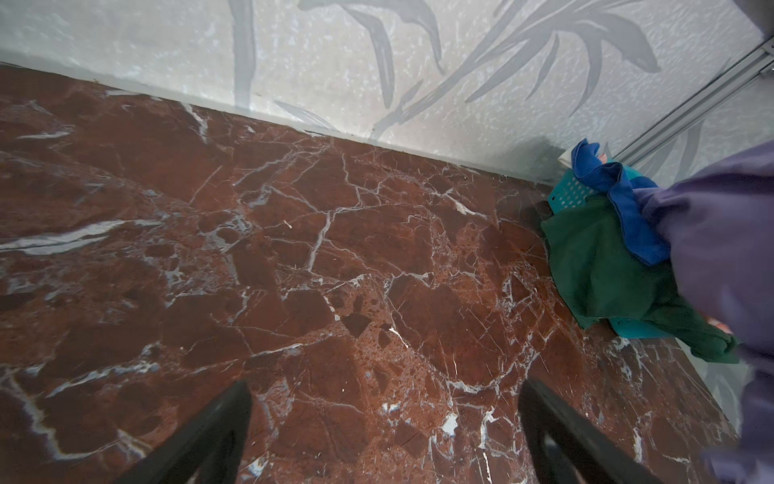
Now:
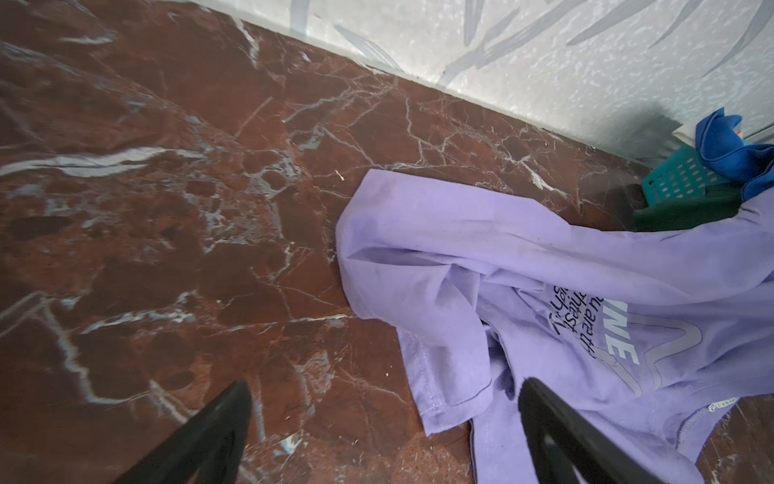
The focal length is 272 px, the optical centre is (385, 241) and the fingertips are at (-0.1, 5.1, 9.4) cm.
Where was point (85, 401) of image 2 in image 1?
[53, 459]
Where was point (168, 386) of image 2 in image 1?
[136, 433]
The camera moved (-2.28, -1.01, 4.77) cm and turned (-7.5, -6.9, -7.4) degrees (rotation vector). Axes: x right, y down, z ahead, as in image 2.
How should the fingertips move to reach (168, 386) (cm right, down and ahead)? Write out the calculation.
Match in image 1: (136, 433)
Lens distortion: small, but non-square pixels can throw off triangulation
Depth ~ 16.5 cm
Right of the camera ~ -13.2 cm
Down from the camera ~ 8.3 cm
Offset = (right, down, depth) - fingertips = (-13.2, 8.3, 16.5) - (-0.1, 5.1, 9.4) = (-13.1, 3.2, 7.1) cm
Between the fingers? no
